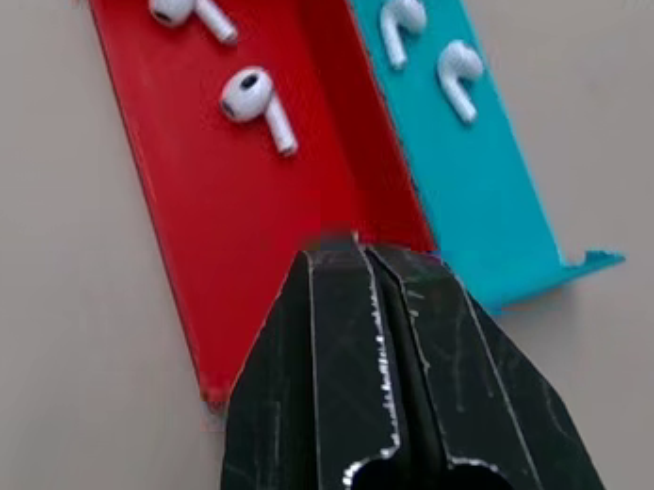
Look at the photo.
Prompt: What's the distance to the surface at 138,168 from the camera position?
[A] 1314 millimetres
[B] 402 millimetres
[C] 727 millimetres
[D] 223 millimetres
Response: [D]

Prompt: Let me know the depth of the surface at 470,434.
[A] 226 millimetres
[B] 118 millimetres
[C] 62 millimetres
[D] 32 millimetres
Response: [C]

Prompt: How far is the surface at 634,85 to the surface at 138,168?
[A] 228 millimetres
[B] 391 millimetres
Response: [A]

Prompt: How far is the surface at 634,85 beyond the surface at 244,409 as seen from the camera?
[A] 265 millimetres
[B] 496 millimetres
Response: [A]

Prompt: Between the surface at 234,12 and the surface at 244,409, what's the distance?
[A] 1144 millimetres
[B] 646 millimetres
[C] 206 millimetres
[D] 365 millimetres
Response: [C]

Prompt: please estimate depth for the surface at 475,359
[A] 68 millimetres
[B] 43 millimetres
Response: [A]

